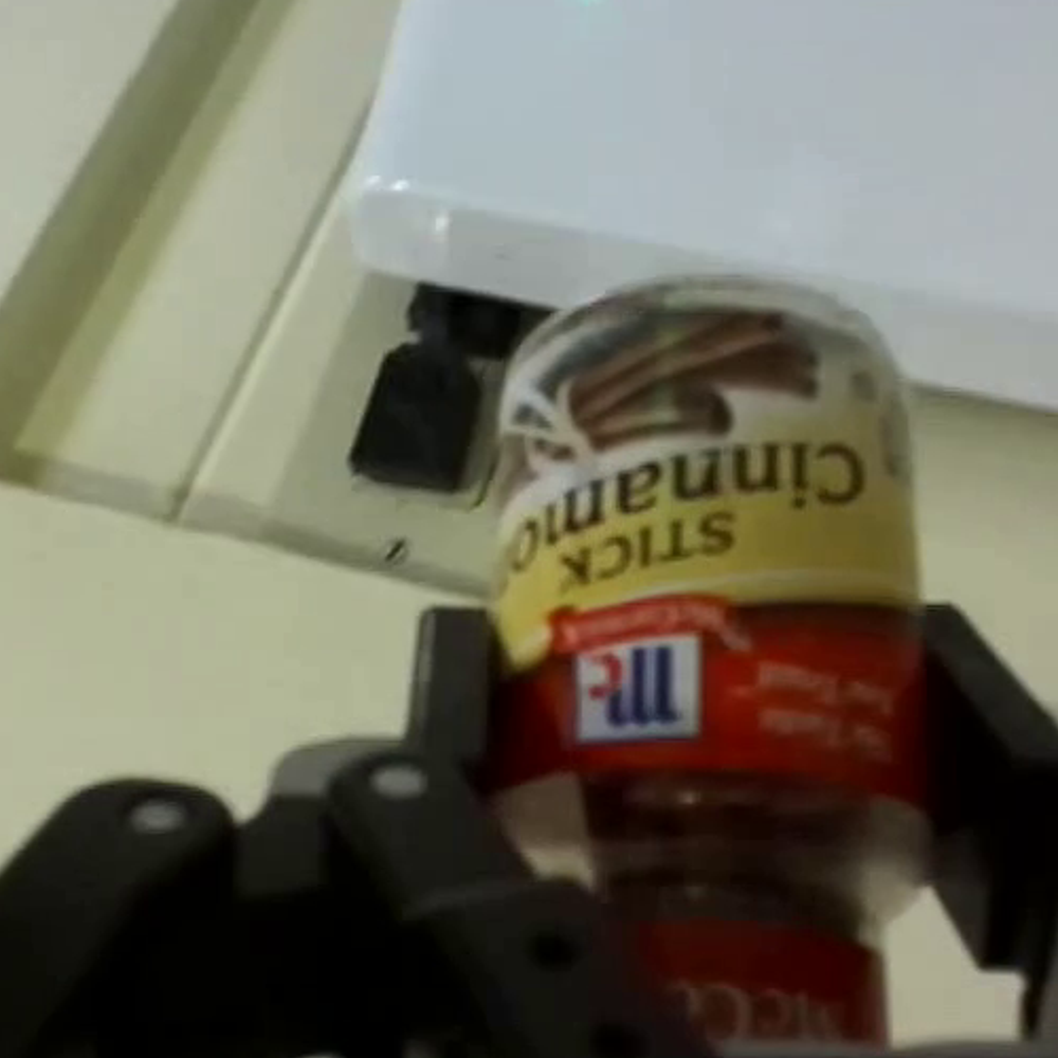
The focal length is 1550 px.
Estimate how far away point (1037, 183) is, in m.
0.332
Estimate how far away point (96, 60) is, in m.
0.478
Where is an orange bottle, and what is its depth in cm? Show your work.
Location: (726, 703)
Edge pixels: (500, 661), (921, 661)
Apparent span = 921 - 500 = 421 px
Physical span ≈ 3.9 cm
Distance = focal length · physical span / apparent span = 1550 · 3.9 / 421 = 14.4 cm
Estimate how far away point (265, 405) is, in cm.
42.4
